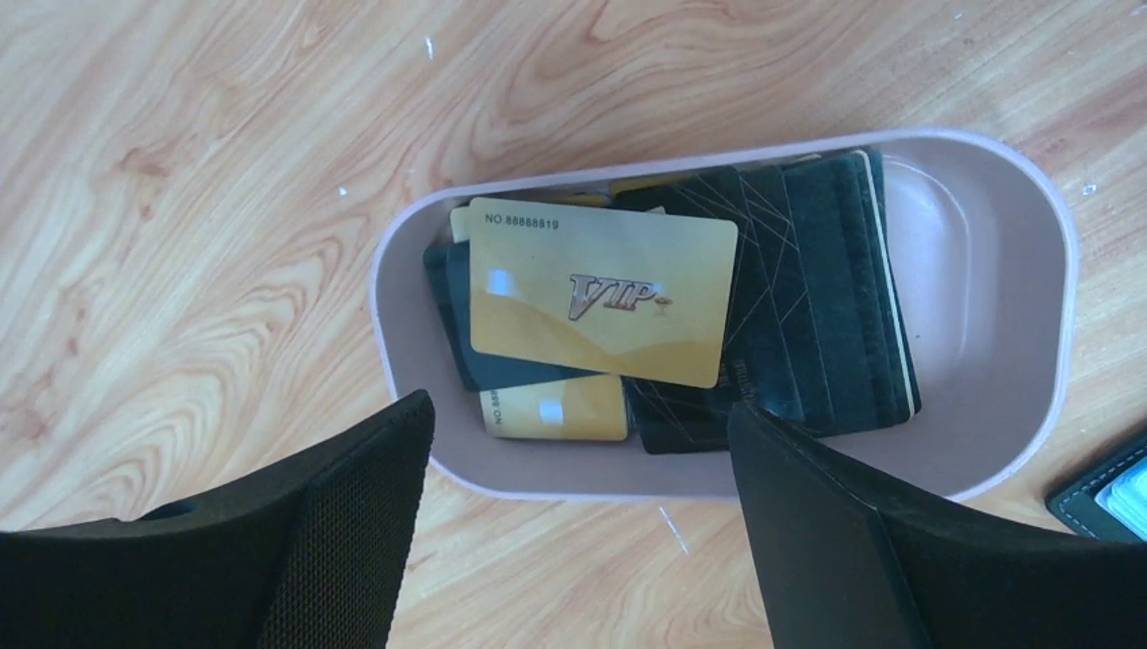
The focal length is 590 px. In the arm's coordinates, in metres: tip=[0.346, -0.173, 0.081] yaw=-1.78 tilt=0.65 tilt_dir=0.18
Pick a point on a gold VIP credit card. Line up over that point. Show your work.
Gold VIP credit card: at (599, 283)
Where the gripper would land: (622, 350)
Error right in the image ≈ -0.008 m
Error up in the image ≈ 0.022 m
Image right, in the arm's axes = (cos(yaw), sin(yaw)) = (cos(-1.78), sin(-1.78)) = (-0.208, -0.978)
Image up, in the arm's axes = (-sin(yaw), cos(yaw)) = (0.978, -0.208)
Move = error right × image right + error up × image up = -0.008 × (-0.208, -0.978) + 0.022 × (0.978, -0.208) = (0.023, 0.003) m
Target = tip + move = (0.346, -0.173) + (0.023, 0.003) = (0.369, -0.170) m
Length of the move = √(0.023² + 0.003²) = 0.023 m
Already lined up (within 0.02 m)? 0.023 ≥ 0.02, so no
